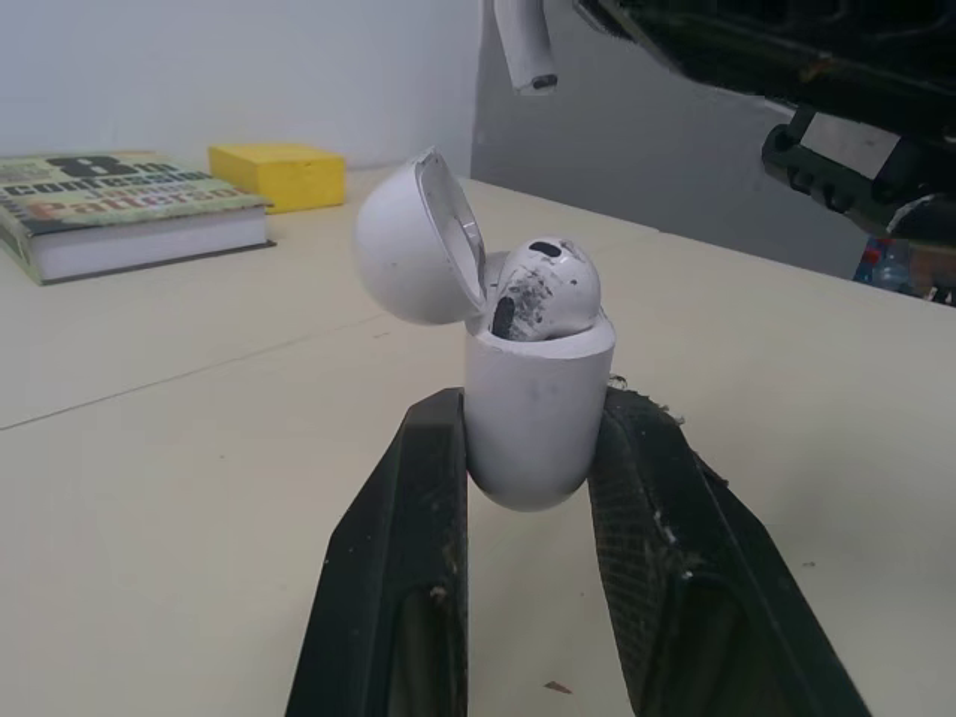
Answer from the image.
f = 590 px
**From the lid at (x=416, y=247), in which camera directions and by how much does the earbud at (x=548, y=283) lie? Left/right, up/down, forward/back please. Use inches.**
0.7 right, then 0.2 down, then 0.1 forward

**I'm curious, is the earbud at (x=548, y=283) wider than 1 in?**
No

